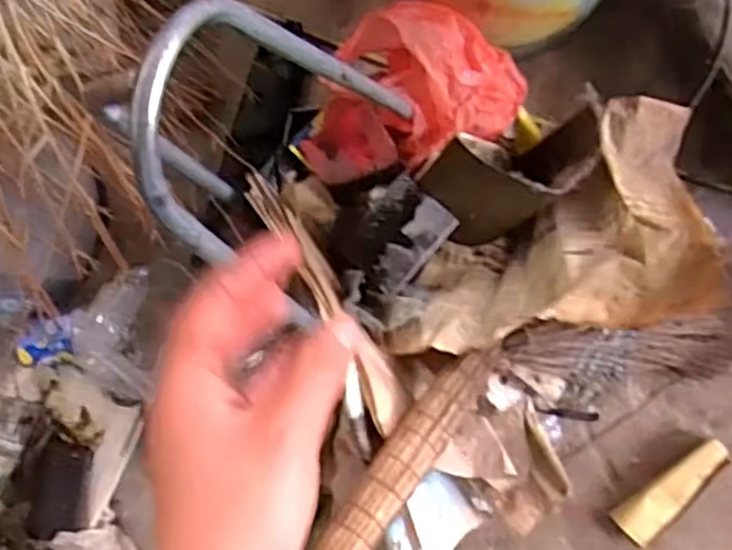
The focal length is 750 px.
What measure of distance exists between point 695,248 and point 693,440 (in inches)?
11.13

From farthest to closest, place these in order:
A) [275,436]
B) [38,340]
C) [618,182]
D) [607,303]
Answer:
[38,340] > [618,182] > [607,303] > [275,436]

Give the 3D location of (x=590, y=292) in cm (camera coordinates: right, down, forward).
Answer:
(18.2, 1.4, 60.9)

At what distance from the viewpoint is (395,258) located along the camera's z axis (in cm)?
70.4

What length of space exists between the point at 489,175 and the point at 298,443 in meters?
0.449

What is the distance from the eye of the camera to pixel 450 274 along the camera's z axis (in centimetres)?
76.9

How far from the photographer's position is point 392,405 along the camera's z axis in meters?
0.671

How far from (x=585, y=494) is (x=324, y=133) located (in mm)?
489

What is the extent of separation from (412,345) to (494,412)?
0.127m

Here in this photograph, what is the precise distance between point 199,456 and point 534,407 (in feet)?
1.944

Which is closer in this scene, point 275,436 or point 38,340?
point 275,436

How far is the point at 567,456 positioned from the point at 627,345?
0.149 m

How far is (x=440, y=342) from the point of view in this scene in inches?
26.63

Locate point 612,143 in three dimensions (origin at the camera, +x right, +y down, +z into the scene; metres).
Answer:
(0.228, -0.121, 0.695)

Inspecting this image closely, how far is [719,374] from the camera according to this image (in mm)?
810

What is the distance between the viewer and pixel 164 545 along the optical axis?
240 millimetres

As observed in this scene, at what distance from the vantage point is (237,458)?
0.797ft

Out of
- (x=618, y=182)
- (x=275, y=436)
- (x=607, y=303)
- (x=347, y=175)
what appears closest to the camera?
(x=275, y=436)

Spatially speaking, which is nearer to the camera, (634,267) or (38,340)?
(634,267)

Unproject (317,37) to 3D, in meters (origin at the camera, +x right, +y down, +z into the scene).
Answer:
(-0.058, -0.283, 0.889)

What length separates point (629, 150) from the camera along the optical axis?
27.39 inches

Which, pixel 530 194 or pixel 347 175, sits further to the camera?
pixel 347 175

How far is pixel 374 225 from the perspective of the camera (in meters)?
0.726
